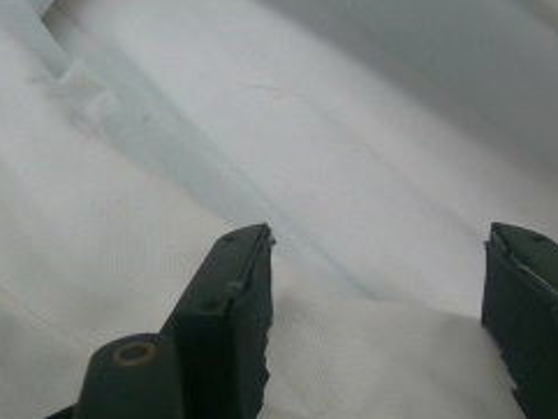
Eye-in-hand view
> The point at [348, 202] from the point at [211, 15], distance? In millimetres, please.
approximately 89mm
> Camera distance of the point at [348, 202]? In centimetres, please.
approximately 14.9cm
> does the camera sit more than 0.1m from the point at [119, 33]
yes
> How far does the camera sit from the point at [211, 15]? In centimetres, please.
approximately 18.8cm
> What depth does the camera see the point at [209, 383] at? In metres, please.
approximately 0.071m
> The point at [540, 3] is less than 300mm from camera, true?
yes
